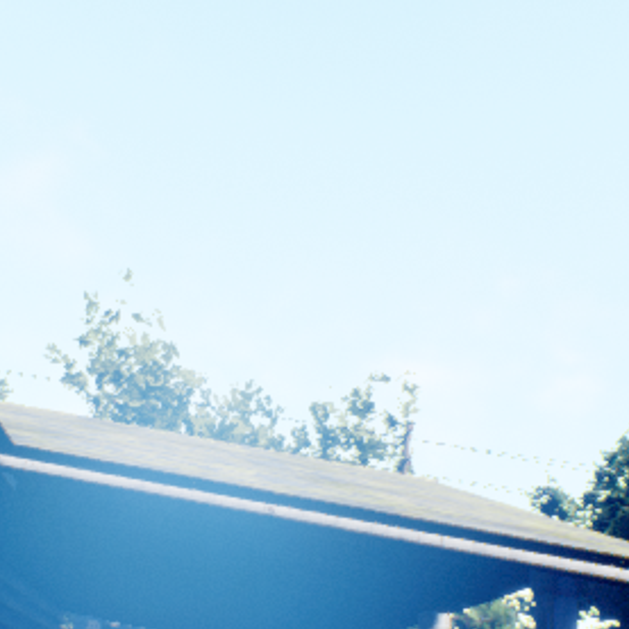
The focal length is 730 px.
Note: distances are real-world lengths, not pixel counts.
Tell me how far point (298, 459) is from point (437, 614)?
292 cm

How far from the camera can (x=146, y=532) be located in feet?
18.8

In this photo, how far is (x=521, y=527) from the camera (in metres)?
4.97

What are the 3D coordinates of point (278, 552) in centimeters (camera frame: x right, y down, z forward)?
(-31, 196, 569)

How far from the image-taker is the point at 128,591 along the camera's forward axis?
914cm

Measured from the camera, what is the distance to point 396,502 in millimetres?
5088

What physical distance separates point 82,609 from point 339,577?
8189 millimetres

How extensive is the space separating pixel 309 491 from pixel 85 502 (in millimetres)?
1777

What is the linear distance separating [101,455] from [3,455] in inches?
23.7

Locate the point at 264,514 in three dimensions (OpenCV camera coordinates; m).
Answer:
(-0.31, 1.22, 4.23)

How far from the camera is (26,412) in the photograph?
8.48m

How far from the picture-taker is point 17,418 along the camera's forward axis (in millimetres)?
6650

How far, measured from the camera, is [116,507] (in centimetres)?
513

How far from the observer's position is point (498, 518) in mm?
5428

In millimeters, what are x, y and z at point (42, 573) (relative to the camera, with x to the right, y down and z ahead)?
(-3632, 3480, 8880)

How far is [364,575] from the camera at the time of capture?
5980mm
